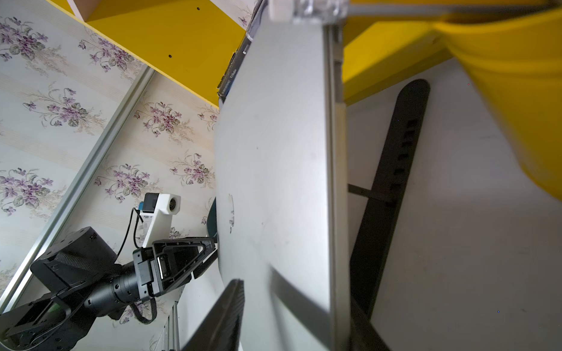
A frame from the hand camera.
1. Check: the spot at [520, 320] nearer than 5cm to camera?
no
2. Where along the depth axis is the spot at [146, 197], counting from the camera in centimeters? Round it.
about 32cm
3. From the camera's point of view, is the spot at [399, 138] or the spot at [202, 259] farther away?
the spot at [202, 259]
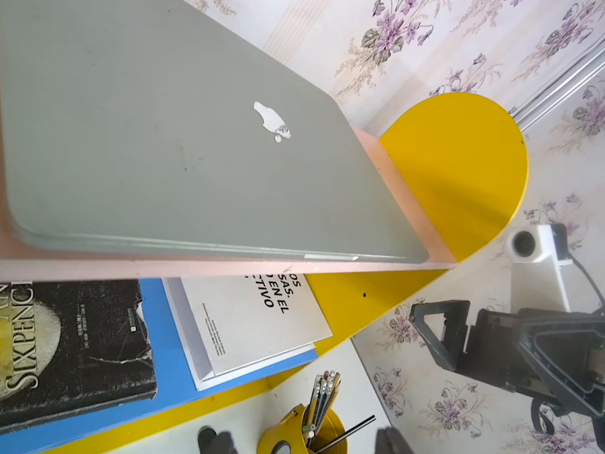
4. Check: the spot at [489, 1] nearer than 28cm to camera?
no
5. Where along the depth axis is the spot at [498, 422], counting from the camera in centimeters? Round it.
about 73cm
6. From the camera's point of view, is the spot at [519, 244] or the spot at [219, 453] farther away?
the spot at [519, 244]
